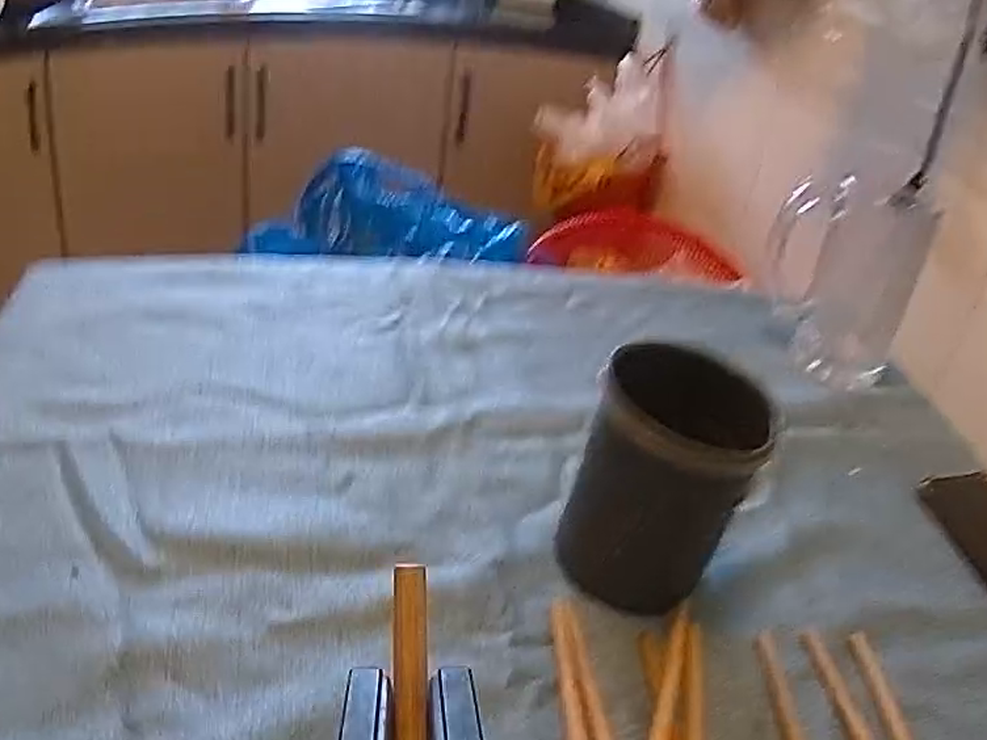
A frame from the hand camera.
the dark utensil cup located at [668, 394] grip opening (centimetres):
7
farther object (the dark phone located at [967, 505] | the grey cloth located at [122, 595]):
dark phone
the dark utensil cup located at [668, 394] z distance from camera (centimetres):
36
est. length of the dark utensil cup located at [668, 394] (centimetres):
12
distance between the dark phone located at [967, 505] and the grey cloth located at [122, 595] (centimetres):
51
